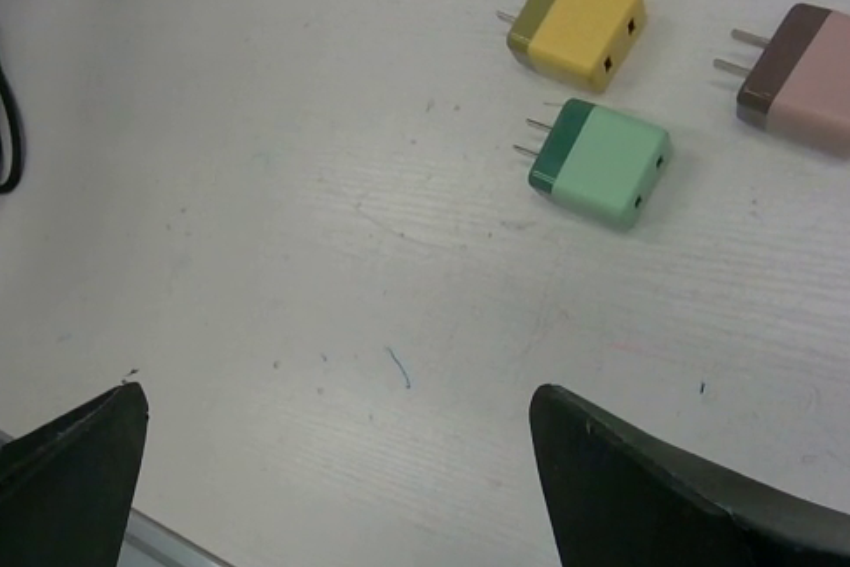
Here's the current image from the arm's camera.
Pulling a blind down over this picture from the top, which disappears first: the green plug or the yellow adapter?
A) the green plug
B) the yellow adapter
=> B
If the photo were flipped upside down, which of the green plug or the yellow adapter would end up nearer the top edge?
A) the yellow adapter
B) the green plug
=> B
